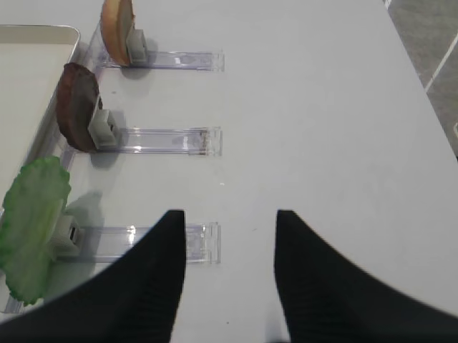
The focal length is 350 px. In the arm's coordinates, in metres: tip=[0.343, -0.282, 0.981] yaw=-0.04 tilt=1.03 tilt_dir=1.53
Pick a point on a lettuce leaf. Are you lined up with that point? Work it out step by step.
Lettuce leaf: pixel (32, 221)
Going straight down, the gripper lands at: (226, 342)
Error right in the image ≈ -0.147 m
Error up in the image ≈ 0.070 m
Image right, in the arm's axes = (cos(yaw), sin(yaw)) = (cos(-0.04), sin(-0.04)) = (0.999, -0.040)
Image up, in the arm's axes = (-sin(yaw), cos(yaw)) = (0.040, 0.999)
Move = error right × image right + error up × image up = -0.147 × (0.999, -0.040) + 0.070 × (0.040, 0.999) = (-0.144, 0.076) m
Goal = tip + move = (0.343, -0.282) + (-0.144, 0.076) = (0.199, -0.206) m
Length of the move = √((-0.144)² + 0.076²) = 0.163 m
Lined up (within 0.02 m)? 0.163 ≥ 0.02, so no
